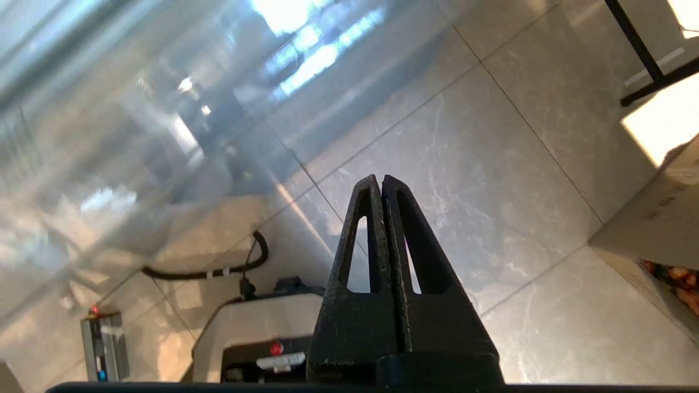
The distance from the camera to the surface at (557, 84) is 89.8 centimetres.
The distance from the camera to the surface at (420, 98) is 93.2 centimetres.
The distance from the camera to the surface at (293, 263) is 105.2 centimetres.
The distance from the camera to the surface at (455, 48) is 91.0 centimetres.
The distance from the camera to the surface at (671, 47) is 86.2 centimetres.
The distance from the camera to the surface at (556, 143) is 91.2 centimetres.
